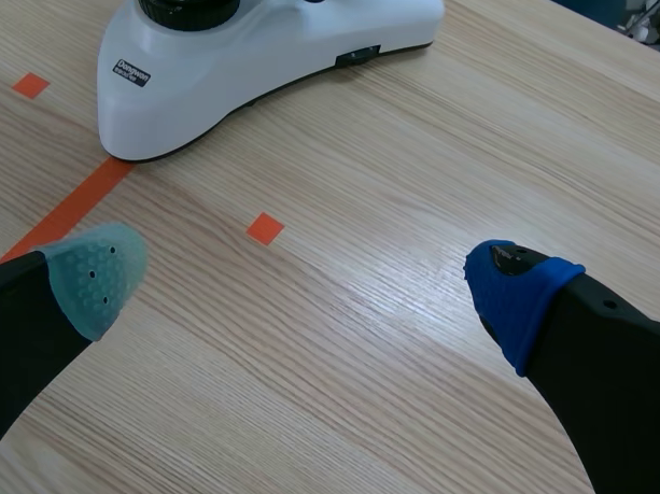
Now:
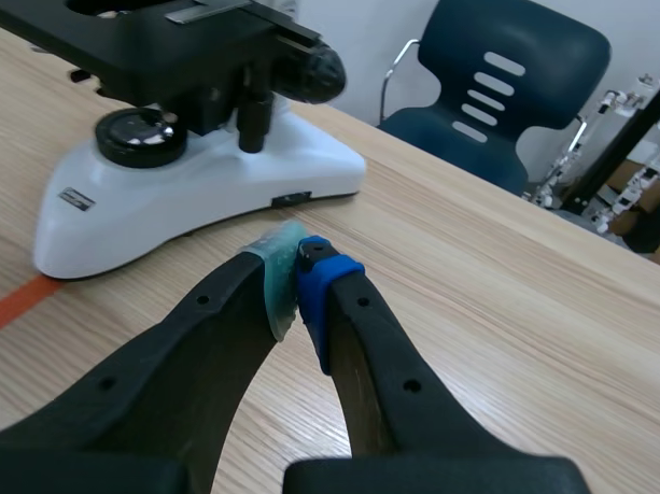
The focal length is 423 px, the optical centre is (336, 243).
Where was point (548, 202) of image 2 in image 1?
[643, 36]
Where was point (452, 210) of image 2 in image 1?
[542, 59]
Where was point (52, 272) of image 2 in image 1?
[121, 154]
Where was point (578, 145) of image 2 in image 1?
out of view
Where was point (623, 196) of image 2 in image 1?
out of view
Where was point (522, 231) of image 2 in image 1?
[625, 82]
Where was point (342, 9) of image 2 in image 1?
out of view
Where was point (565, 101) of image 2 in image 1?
out of view
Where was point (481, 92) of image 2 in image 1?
out of view
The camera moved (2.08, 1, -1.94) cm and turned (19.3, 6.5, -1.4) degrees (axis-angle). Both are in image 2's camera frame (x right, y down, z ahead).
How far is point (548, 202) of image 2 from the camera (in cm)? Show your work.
In image 1: (643, 36)
Lens distortion: small
With the camera's turn undone = (643, 36) rotated by (-19.3, -6.5, 1.4) degrees = (555, 206)
Disparity in x = 555 - 548 = 7 px, too small to triangulate
Estimated depth ≈ 173.0 cm
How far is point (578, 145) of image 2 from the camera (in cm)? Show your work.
In image 1: out of view, so can't triangulate
Estimated depth ≈ 156.1 cm
